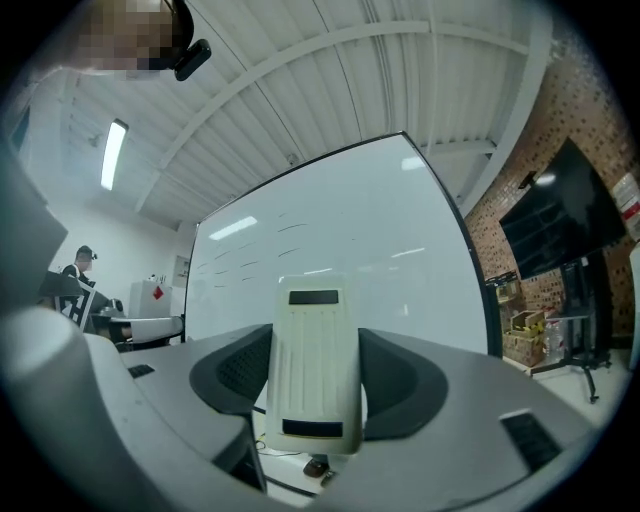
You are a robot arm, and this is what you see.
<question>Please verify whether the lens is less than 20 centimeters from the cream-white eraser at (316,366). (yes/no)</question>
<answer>Yes</answer>
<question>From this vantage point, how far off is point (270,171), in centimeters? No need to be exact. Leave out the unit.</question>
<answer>174</answer>
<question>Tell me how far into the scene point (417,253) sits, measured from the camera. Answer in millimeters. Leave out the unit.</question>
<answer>318</answer>
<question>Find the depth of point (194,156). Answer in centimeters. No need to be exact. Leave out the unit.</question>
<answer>129</answer>
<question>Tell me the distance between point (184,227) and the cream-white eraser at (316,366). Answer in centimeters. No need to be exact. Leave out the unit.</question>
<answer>341</answer>
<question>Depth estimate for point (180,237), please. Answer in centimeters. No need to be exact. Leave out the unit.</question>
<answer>218</answer>
